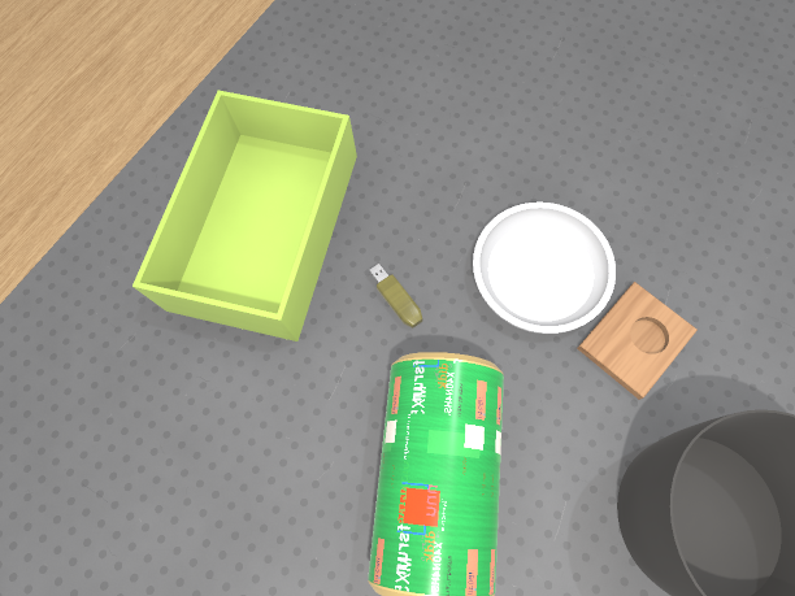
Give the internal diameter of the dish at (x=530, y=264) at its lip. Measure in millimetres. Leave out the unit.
85
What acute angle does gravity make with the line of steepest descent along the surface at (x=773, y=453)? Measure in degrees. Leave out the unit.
4
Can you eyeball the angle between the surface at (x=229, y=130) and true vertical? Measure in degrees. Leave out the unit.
0
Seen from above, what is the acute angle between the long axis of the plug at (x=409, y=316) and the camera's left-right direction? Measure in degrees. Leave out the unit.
54
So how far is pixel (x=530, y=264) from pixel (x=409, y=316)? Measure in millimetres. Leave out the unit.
92
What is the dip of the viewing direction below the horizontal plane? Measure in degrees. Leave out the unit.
70
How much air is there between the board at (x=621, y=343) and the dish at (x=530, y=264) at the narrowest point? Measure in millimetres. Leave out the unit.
5
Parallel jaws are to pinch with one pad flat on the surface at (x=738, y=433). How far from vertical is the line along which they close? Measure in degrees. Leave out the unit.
87
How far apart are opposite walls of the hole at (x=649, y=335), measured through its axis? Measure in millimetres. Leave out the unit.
25
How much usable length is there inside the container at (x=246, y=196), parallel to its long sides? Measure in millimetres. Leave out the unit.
141
